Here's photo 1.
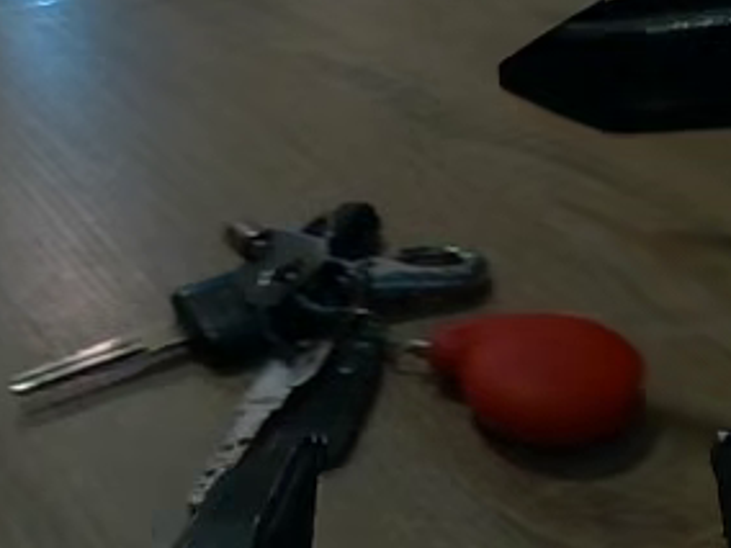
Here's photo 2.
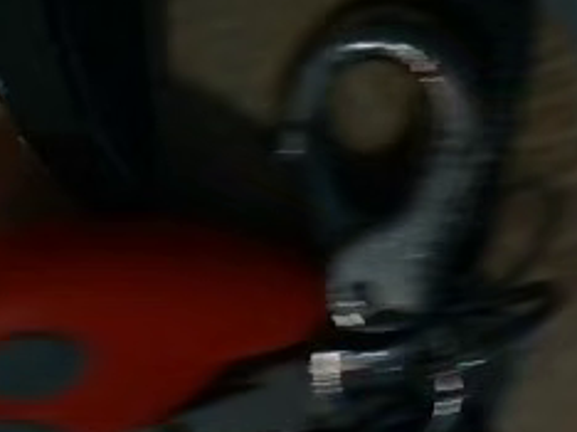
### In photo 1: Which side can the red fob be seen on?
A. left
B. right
B

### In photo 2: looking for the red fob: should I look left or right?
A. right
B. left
B

